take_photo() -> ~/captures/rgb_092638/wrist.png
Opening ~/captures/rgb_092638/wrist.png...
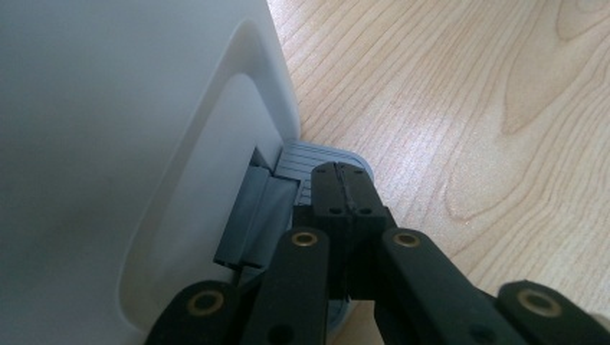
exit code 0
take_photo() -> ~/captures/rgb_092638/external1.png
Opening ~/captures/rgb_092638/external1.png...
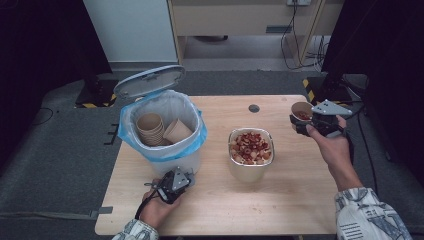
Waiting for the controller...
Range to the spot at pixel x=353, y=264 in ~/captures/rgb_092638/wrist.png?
7.8 centimetres
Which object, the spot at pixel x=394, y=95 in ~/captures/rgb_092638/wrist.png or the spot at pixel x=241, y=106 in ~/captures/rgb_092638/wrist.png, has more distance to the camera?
the spot at pixel x=394, y=95 in ~/captures/rgb_092638/wrist.png
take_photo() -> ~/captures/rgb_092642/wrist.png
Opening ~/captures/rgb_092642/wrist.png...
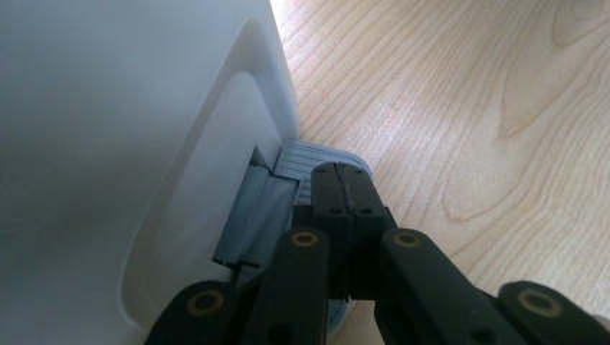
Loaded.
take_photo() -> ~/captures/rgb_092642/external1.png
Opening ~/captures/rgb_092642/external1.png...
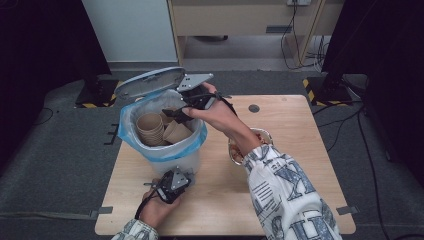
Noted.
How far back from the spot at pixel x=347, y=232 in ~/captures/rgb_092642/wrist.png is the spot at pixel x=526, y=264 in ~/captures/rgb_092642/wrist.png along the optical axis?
3.0 centimetres
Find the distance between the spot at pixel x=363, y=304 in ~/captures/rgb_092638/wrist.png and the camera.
10.6 centimetres
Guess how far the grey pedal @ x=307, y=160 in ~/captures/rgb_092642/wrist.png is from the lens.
11.3 centimetres
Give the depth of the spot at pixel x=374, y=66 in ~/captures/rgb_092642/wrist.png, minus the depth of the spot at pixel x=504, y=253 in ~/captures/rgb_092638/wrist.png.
4.7 centimetres
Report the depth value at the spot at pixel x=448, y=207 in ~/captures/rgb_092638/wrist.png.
11.7 centimetres
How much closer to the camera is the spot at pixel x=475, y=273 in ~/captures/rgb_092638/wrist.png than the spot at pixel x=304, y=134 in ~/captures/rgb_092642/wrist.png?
3.8 centimetres
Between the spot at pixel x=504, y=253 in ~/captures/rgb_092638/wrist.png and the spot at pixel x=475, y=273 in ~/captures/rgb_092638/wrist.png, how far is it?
1.2 centimetres
